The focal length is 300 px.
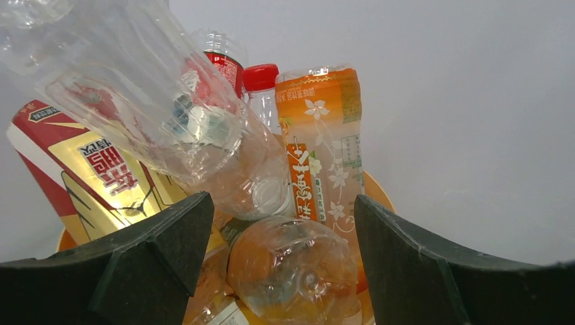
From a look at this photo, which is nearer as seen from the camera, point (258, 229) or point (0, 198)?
point (258, 229)

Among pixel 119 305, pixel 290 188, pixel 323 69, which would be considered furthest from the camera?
pixel 290 188

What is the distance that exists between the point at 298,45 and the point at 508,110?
1.047 feet

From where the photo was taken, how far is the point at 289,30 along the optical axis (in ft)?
1.556

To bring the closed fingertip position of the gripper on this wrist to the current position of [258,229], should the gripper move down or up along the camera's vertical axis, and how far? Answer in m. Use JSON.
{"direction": "down", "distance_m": 0.023}

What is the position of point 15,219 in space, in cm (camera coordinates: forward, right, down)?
(43.0, -40.8, 7.8)

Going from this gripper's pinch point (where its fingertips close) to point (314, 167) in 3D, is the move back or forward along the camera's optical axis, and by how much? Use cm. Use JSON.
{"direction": "forward", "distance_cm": 5.0}

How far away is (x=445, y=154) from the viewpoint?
45.3 centimetres

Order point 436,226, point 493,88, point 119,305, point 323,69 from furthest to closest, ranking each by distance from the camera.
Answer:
1. point 436,226
2. point 493,88
3. point 323,69
4. point 119,305

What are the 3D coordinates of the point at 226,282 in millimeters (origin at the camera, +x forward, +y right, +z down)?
(179, -40, 71)

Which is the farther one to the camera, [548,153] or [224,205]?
[548,153]

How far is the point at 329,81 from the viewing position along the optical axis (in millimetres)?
191

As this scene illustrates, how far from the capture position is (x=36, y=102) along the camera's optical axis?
6.40 inches

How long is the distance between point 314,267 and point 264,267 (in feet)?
0.089

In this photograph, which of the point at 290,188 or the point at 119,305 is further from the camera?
the point at 290,188

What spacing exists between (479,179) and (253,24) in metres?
0.439

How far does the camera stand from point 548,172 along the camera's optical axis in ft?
1.324

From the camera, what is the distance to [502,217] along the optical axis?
1.484ft

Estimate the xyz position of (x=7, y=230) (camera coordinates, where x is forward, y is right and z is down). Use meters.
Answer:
(0.426, -0.415, 0.095)

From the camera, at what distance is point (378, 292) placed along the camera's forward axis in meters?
0.106

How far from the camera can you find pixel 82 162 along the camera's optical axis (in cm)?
15.3

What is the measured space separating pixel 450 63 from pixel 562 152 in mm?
189

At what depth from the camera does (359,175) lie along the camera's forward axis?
20.8 centimetres

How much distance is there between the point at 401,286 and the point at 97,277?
77 millimetres

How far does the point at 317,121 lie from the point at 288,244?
8.2cm

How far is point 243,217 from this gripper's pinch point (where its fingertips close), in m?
0.059

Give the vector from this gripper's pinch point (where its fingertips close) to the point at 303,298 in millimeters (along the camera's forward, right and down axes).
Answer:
(8, 11, 55)
